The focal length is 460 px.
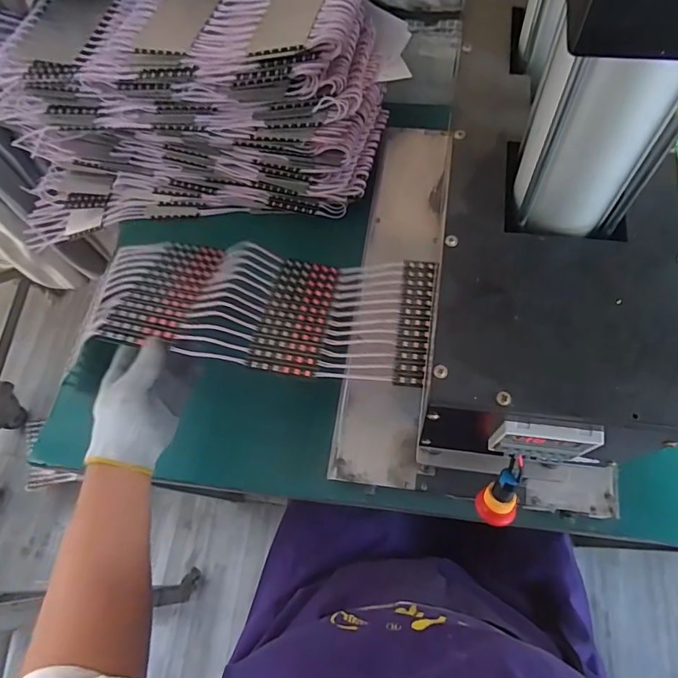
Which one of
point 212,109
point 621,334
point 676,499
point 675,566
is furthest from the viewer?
point 675,566

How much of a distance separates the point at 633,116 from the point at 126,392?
0.457 m

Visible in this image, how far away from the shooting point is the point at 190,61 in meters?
0.582

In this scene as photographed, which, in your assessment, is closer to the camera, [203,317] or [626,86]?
[626,86]

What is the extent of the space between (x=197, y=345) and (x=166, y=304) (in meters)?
0.075

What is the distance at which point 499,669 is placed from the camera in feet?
0.723

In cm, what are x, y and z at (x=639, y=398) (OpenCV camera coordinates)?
(13.9, 2.7, 19.9)

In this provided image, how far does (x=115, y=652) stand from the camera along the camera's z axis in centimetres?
40.3

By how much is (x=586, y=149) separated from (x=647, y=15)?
2.65 inches

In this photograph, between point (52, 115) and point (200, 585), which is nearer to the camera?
point (52, 115)

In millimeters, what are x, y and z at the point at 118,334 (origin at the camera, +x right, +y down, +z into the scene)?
(-234, -4, 515)

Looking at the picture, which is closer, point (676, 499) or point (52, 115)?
point (676, 499)

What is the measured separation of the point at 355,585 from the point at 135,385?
0.312 metres

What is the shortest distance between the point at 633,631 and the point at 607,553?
0.563 ft

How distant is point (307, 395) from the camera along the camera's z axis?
64.8 cm

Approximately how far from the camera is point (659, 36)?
0.144 meters

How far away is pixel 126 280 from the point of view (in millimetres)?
574

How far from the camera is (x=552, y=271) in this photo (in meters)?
0.229

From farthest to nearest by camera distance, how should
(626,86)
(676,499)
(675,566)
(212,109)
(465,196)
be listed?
1. (675,566)
2. (212,109)
3. (676,499)
4. (465,196)
5. (626,86)

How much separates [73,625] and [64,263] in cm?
87.3

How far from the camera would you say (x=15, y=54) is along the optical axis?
0.640 metres

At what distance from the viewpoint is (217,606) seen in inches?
45.95

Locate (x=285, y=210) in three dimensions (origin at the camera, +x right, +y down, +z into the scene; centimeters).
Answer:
(-7.7, -18.8, 69.5)
